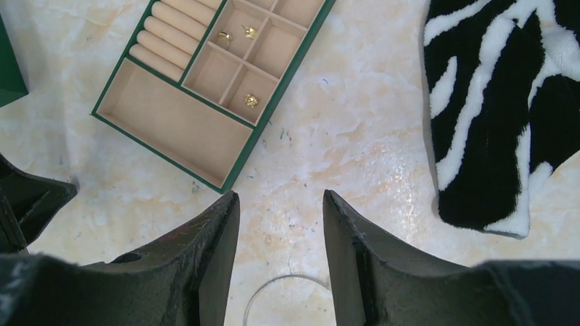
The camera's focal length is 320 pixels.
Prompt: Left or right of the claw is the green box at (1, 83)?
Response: Left.

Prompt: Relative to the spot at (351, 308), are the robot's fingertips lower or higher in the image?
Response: Higher.

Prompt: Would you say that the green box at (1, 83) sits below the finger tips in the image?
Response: No.

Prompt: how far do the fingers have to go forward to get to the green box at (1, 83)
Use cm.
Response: Around 17.8 cm.

